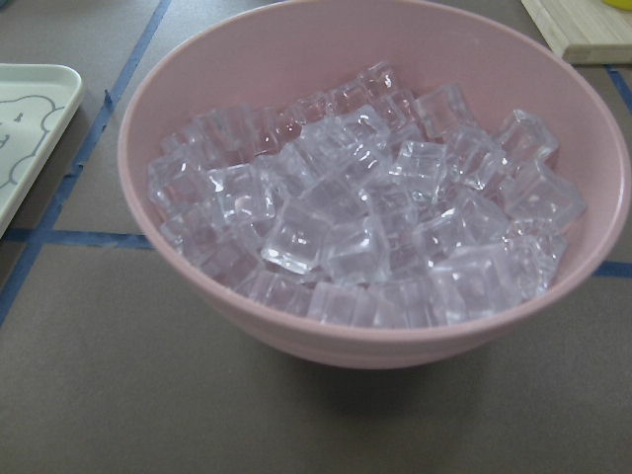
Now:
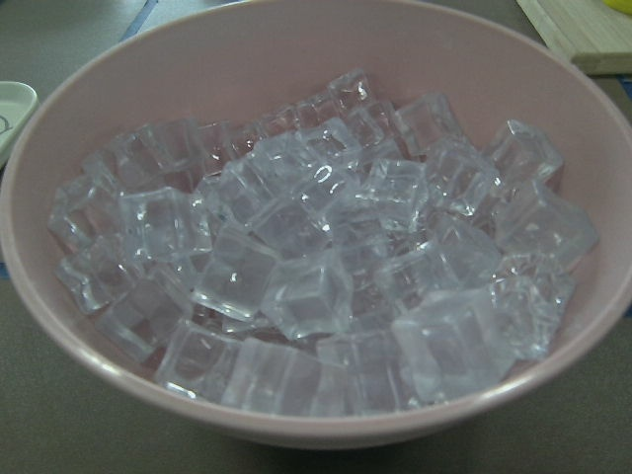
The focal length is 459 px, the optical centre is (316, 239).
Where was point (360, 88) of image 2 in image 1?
[388, 79]
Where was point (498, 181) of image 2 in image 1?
[504, 160]
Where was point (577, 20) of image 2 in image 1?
[571, 13]
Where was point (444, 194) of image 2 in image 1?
[460, 171]
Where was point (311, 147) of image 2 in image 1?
[349, 130]
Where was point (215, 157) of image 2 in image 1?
[265, 138]
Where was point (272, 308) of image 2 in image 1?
[325, 263]
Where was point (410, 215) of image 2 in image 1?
[433, 189]
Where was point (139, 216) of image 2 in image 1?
[221, 188]
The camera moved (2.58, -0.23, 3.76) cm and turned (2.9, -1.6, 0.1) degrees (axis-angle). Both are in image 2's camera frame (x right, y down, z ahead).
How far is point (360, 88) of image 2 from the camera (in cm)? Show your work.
Same point in image 1: (388, 79)
Lens distortion: small
Corrected for the turn = (388, 79) rotated by (-2.9, 1.6, -0.1) degrees = (400, 104)
Disparity in x = 400 - 360 = 40 px
Pixels from centre = 400 - 316 = 84 px
Depth = (focal length * move right - pixels from centre * move ahead) / disparity = (459 * 2.58 - 84 * 3.76) / 40 = (1184.22 - 315.84) / 40 = 868.38 / 40 = 21.7 cm
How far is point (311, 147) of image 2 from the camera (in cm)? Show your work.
Same point in image 1: (349, 130)
Lens distortion: small
Corrected for the turn = (349, 130) rotated by (-2.9, 1.6, -0.1) degrees = (361, 154)
Disparity in x = 361 - 311 = 50 px
Pixels from centre = 361 - 316 = 45 px
Depth = (focal length * move right - pixels from centre * move ahead) / disparity = (459 * 2.58 - 45 * 3.76) / 50 = (1184.22 - 169.2) / 50 = 1015.02 / 50 = 20.3 cm
